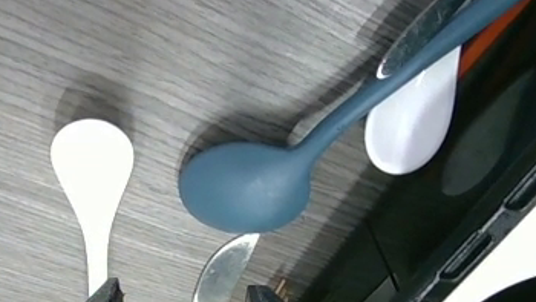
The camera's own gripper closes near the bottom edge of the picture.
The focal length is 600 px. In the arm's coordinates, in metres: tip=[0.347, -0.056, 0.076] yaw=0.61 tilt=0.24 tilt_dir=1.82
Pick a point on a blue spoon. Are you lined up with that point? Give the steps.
Blue spoon: pixel (239, 186)
Spot straight below the gripper: (173, 159)
Error right in the image ~ 0.020 m
Error up in the image ~ -0.003 m
Image right, in the arm's axes = (cos(yaw), sin(yaw)) = (cos(0.61), sin(0.61)) = (0.820, 0.573)
Image up, in the arm's axes = (-sin(yaw), cos(yaw)) = (-0.573, 0.820)
Move = error right * image right + error up * image up = 0.020 * (0.820, 0.573) + (-0.003) * (-0.573, 0.820) = (0.018, 0.009) m
Target = tip + move = (0.347, -0.056) + (0.018, 0.009) = (0.365, -0.047) m
Distance to move = sqrt(0.018**2 + 0.009**2) = 0.02012 m
Lined up (within 0.02 m)? 0.02012 >= 0.02, so no
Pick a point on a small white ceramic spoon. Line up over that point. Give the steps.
Small white ceramic spoon: pixel (89, 147)
Spot straight below the gripper: (173, 159)
Error right in the image ~ -0.027 m
Error up in the image ~ 0.013 m
Image right, in the arm's axes = (cos(yaw), sin(yaw)) = (cos(0.61), sin(0.61)) = (0.820, 0.573)
Image up, in the arm's axes = (-sin(yaw), cos(yaw)) = (-0.573, 0.820)
Move = error right * image right + error up * image up = -0.027 * (0.820, 0.573) + 0.013 * (-0.573, 0.820) = (-0.030, -0.005) m
Target = tip + move = (0.347, -0.056) + (-0.030, -0.005) = (0.317, -0.061) m
Distance to move = sqrt((-0.030)**2 + (-0.005)**2) = 0.030 m
Lined up to begin with (within 0.02 m)? 0.030 >= 0.02, so no
